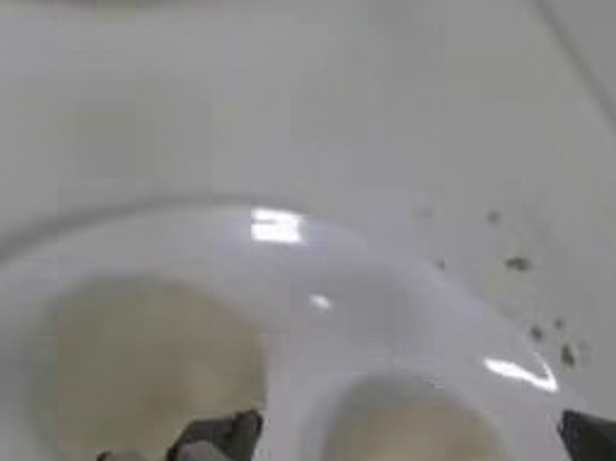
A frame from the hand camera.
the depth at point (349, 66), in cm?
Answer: 41.4
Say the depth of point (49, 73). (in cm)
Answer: 35.6
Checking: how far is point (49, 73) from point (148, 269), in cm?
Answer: 10.4
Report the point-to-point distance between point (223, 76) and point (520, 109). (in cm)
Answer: 17.1
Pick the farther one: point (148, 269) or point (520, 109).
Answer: point (520, 109)
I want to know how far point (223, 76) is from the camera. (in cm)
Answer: 38.5
